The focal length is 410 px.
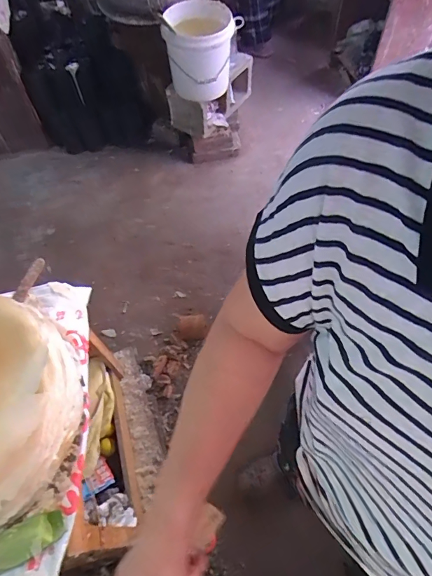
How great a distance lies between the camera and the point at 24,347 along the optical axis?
641 mm

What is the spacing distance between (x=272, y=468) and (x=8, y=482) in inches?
32.15

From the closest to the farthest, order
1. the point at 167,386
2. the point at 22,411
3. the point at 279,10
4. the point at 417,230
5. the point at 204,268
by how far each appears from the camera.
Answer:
1. the point at 417,230
2. the point at 22,411
3. the point at 167,386
4. the point at 204,268
5. the point at 279,10

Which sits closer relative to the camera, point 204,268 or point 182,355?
point 182,355

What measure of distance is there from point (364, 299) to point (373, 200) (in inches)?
2.41

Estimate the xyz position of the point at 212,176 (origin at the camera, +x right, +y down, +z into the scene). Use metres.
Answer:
(-0.016, -0.500, 1.839)

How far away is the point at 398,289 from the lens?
230 mm

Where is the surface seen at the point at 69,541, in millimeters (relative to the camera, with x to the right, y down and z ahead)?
(-208, 360, 592)

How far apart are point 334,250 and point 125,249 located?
60.35 inches

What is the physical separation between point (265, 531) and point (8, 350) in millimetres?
896

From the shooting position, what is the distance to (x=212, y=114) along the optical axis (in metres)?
1.703

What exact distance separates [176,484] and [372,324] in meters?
0.248

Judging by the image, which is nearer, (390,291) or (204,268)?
(390,291)

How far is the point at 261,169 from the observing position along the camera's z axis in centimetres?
178.8

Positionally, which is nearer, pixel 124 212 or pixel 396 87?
pixel 396 87

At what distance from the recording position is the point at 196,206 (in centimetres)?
177.7

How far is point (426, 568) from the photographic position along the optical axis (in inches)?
12.07

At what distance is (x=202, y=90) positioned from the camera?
5.082 ft

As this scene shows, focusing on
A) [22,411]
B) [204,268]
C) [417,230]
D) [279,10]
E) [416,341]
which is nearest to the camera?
[417,230]

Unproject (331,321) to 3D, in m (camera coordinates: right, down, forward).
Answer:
(0.089, 0.026, 0.315)

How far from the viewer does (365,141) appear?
224 mm

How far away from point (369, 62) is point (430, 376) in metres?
2.008

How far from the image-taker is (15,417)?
1.901 feet
